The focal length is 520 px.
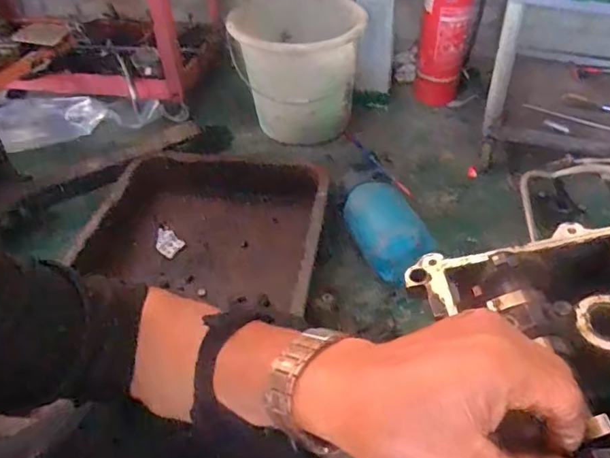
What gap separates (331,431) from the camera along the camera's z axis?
0.253m

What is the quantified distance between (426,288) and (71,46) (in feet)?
4.194

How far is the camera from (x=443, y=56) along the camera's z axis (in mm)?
1316

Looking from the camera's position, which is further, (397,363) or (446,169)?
(446,169)

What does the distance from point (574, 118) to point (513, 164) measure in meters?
0.170

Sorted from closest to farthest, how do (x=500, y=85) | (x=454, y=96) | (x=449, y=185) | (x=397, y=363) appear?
(x=397, y=363), (x=500, y=85), (x=449, y=185), (x=454, y=96)

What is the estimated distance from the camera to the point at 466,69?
1.363 meters

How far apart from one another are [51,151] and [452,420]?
145.4cm

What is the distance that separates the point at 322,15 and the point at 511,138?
55.7 cm

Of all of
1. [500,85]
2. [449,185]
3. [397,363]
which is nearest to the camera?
[397,363]

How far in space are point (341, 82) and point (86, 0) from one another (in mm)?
826

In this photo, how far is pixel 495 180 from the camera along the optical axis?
46.61 inches

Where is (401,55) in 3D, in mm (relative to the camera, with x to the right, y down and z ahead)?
(282, -503, 1437)

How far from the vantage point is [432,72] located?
1.388m

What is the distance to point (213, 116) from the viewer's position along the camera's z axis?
131.1cm

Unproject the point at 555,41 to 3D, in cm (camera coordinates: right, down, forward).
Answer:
(76.5, -57.2, 146.4)

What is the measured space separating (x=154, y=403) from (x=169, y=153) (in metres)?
1.058

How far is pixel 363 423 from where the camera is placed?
0.242 meters

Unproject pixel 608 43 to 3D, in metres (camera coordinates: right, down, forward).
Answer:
(0.916, -0.556, 1.428)

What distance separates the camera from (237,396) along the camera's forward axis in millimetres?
314

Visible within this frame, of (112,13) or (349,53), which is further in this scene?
(112,13)

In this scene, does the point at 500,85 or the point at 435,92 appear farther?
the point at 435,92

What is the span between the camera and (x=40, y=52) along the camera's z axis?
119.5cm
